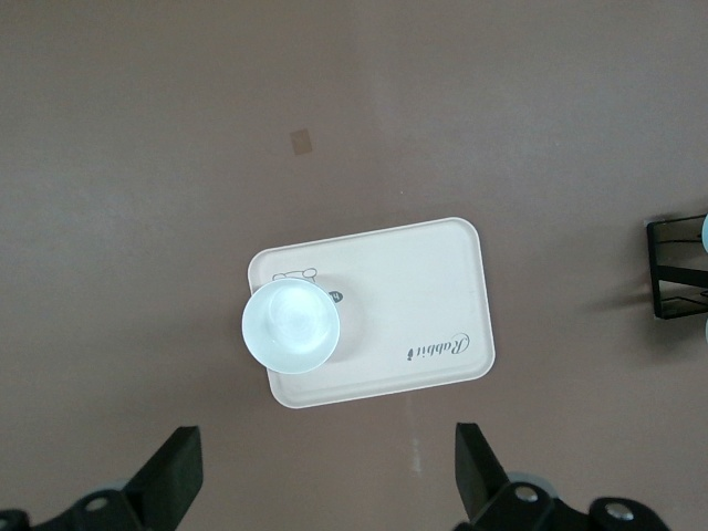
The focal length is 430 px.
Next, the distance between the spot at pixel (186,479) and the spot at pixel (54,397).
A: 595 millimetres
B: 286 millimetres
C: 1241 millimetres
A
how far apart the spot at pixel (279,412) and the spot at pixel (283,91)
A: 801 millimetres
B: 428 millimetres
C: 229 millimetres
B
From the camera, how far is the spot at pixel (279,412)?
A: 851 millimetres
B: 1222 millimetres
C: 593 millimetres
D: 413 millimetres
C
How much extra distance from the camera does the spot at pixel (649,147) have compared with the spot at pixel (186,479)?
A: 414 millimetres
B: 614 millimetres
A
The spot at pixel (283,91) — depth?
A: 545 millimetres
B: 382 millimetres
A
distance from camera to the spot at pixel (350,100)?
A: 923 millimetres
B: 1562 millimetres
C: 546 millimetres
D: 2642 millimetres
C
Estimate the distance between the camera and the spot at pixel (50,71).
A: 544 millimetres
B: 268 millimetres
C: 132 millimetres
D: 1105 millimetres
A
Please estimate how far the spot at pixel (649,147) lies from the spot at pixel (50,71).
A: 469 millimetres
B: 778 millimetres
B
